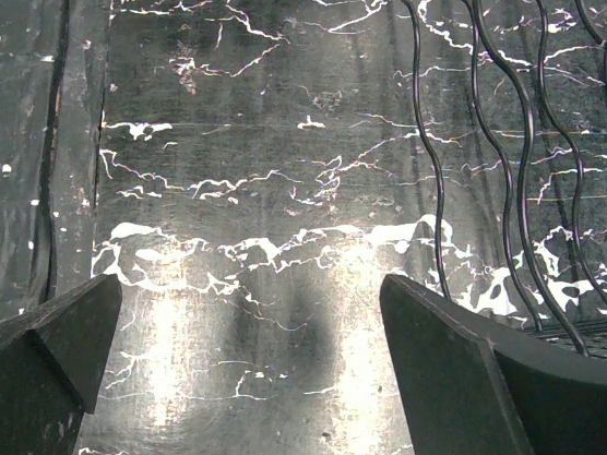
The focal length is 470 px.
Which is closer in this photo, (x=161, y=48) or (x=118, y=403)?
(x=118, y=403)

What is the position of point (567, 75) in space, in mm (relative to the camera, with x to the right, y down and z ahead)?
(161, -94, 306)

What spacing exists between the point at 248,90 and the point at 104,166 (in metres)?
0.102

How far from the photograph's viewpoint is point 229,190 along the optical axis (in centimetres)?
28.6

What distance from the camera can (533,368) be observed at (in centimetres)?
7.6

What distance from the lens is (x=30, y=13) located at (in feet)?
0.975

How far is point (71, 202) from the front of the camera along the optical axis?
0.285m

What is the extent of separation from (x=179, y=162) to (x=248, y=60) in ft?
0.257

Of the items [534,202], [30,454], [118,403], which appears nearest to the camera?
[30,454]

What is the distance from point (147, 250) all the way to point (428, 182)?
6.85 inches

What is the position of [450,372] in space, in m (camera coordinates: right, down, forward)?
(0.030, 0.030, 0.101)

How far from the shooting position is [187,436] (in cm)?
26.6

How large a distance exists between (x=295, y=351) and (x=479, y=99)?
190 millimetres

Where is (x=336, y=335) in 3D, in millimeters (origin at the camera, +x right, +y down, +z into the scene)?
(18, 63, 278)

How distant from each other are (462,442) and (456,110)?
241mm

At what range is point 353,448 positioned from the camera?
0.271 meters

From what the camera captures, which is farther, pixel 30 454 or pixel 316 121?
pixel 316 121

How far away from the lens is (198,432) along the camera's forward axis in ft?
0.876

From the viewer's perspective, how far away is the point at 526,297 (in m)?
0.267

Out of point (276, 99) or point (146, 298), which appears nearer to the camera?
point (146, 298)

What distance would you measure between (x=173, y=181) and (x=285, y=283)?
92 millimetres

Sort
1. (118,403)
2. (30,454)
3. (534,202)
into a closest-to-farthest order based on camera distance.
(30,454) < (118,403) < (534,202)

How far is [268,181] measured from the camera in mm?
288
